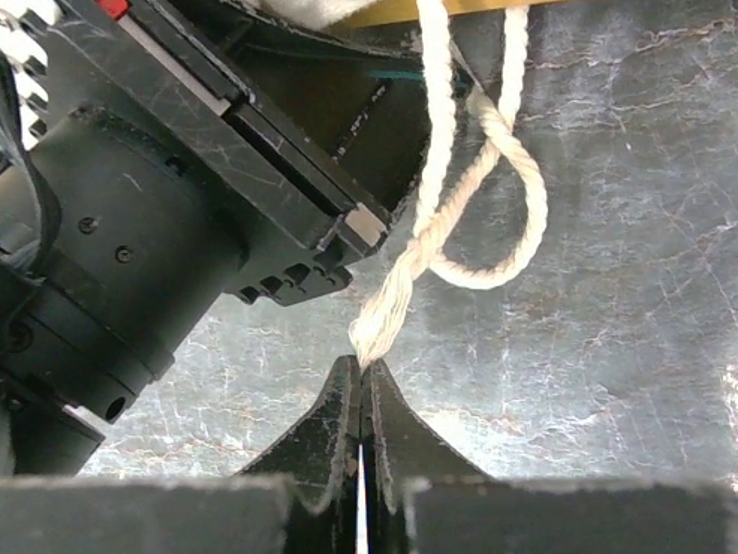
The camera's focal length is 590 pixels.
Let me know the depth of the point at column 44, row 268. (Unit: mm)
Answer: roughly 119 millimeters
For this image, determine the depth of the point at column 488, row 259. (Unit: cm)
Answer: roughly 20.9 centimeters
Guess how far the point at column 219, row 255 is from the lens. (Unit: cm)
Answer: roughly 14.6 centimeters
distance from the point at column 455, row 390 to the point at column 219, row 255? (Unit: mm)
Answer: roughly 107 millimeters
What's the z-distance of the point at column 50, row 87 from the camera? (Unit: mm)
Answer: roughly 140 millimeters
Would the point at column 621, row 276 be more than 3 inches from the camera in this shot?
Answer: yep
